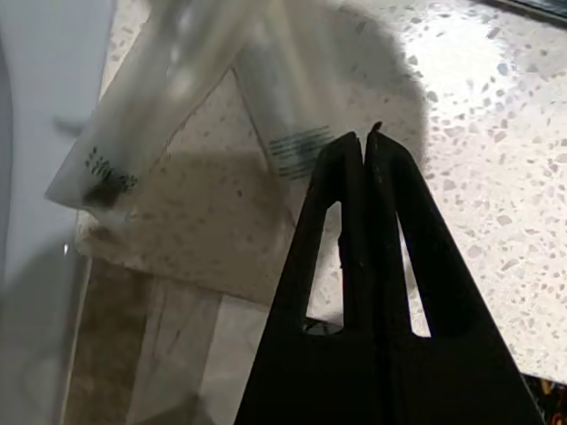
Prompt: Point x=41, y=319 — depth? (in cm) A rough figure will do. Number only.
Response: 58

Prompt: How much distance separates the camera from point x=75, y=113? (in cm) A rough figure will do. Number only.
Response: 51

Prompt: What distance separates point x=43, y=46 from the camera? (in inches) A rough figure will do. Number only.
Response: 19

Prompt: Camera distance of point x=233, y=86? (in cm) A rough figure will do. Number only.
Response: 24

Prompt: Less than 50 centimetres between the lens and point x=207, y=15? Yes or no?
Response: yes

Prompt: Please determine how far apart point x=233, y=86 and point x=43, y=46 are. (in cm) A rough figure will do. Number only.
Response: 32

